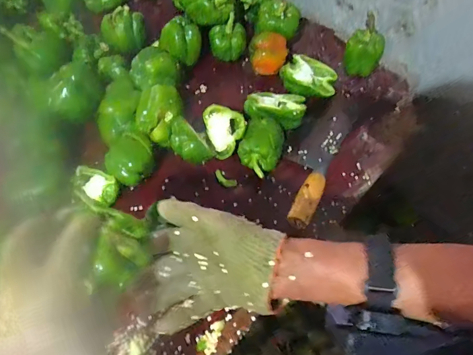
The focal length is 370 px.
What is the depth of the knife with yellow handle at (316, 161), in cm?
55.3
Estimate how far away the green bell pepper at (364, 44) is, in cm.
61.0
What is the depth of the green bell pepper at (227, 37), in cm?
62.3
